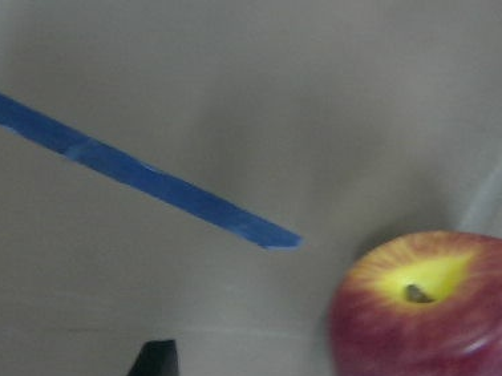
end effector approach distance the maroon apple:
2.9 centimeters.
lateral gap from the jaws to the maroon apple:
Right 2.8 centimeters.
